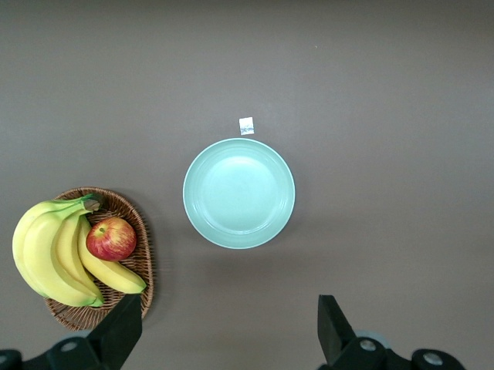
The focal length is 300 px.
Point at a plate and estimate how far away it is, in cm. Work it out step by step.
Location: (239, 185)
Edges: (183, 193), (295, 193)
Span in the image = 295 − 183 = 112 px
Real span ≈ 19.9 cm
Distance = focal length × real span / span in the image = 300 × 19.9 / 112 = 53.3 cm
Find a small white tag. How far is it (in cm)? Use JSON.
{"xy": [245, 122], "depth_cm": 54.5}
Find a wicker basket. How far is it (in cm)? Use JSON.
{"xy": [74, 317], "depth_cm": 55.9}
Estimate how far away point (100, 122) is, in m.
0.550
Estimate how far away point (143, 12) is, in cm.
53.3
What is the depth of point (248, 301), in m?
0.571
